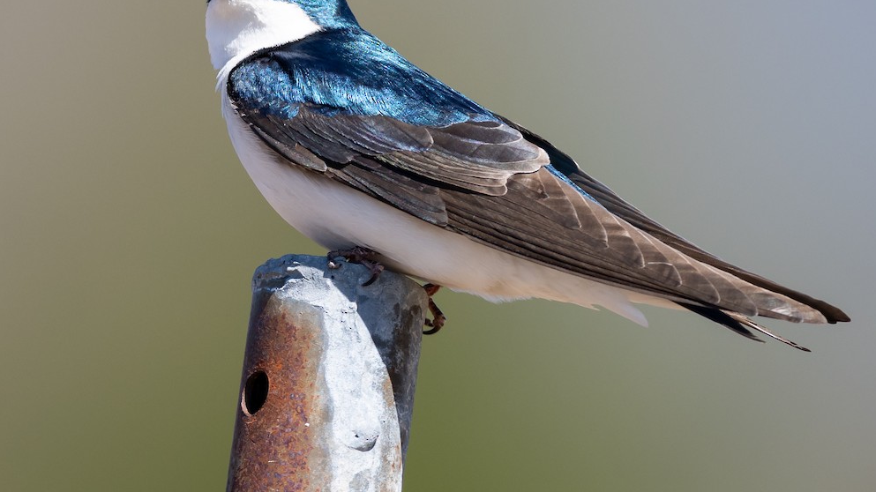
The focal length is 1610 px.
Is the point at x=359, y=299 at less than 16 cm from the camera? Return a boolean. false
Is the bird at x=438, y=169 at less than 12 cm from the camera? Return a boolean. false
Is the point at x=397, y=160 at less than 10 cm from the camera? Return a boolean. false
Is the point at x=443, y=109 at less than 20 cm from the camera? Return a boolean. false
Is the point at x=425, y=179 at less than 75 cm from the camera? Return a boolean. true
